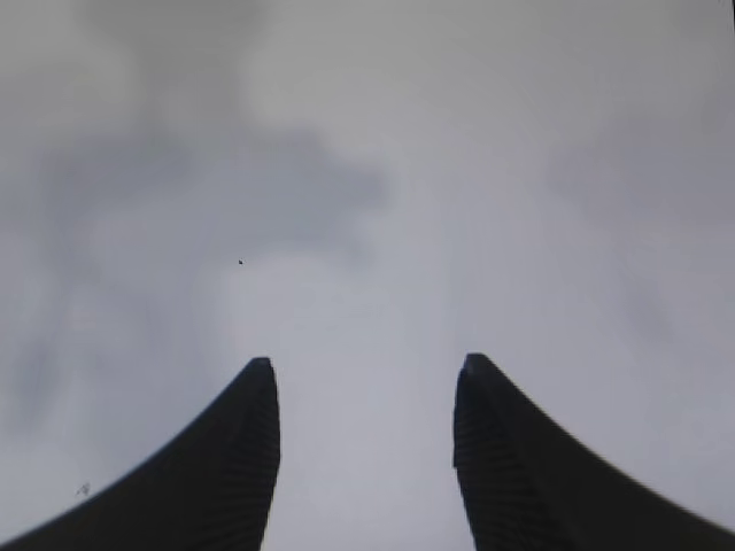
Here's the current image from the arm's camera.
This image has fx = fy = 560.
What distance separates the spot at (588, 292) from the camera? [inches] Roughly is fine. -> 13
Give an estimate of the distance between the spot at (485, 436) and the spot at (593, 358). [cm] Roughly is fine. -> 25
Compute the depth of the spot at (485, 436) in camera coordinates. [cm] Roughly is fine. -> 10
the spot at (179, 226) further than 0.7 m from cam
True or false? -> false
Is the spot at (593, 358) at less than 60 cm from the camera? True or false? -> true
